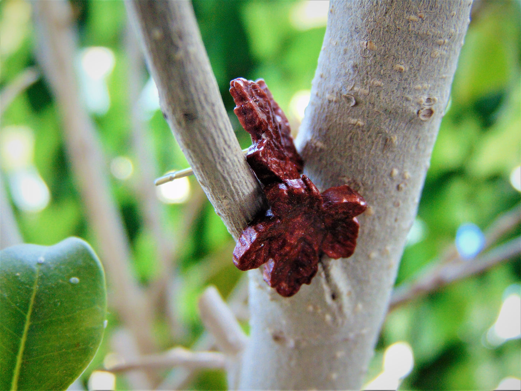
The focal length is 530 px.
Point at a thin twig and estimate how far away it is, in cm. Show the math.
Location: (174, 361)
Endpoints: (106, 368), (224, 358)
Span in pixels = √((224 - 106)² + (368 - 358)²) = 118 px
Real span ≈ 2.2 cm
Depth = focal length · real span / span in pixels = 530 · 2.2 / 118 = 9.9 cm
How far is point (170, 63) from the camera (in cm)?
5.3
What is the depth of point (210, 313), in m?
0.097
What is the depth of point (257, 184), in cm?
6.4
